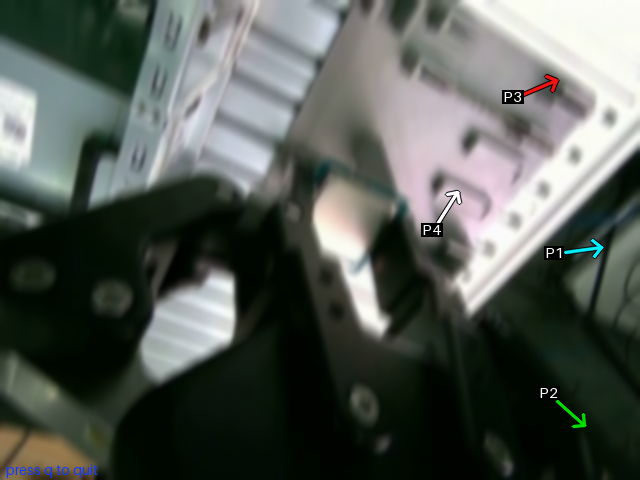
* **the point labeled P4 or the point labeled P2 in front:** the point labeled P2
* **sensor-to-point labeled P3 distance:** 32 cm
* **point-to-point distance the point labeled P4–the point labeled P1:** 117 cm
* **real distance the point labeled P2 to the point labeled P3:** 32 cm
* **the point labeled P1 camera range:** 125 cm
